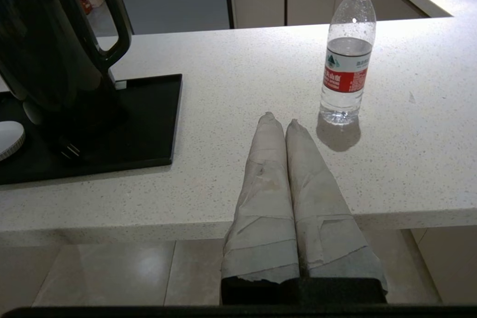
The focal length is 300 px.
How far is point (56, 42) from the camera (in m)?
0.40
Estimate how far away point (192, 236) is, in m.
0.37
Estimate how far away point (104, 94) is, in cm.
48.0
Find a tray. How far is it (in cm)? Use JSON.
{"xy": [135, 146], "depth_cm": 46.1}
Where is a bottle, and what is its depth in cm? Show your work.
Location: (352, 28)
Endpoints: (326, 50), (370, 57)
Span in pixels = sqrt((370 - 326)^2 + (57 - 50)^2) = 45 px
True span ≈ 5.9 cm
Distance = focal length * true span / span in pixels = 300 * 5.9 / 45 = 39.3 cm
